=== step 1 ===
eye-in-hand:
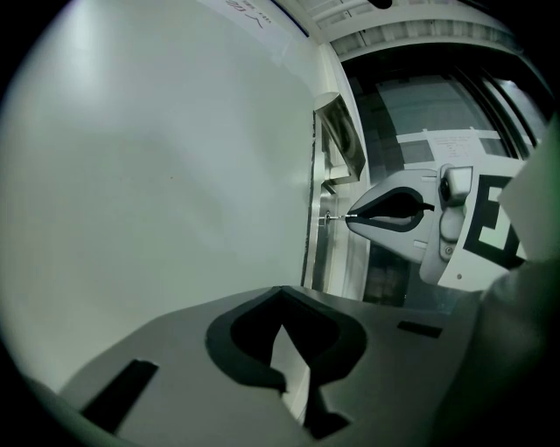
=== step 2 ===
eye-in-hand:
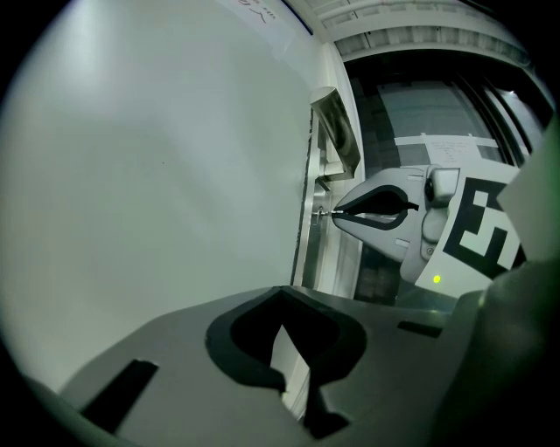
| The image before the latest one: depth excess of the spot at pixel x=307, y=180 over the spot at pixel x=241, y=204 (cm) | 8 |
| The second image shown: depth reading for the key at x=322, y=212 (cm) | 19 |
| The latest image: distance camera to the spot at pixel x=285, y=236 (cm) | 15 |
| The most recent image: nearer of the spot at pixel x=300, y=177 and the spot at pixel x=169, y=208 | spot at pixel x=169, y=208 |
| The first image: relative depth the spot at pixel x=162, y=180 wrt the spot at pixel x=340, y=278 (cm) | -15 |
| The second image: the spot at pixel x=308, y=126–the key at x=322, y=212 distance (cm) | 14 |
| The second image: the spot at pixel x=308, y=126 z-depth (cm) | 19 |
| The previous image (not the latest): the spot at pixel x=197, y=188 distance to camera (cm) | 7 |
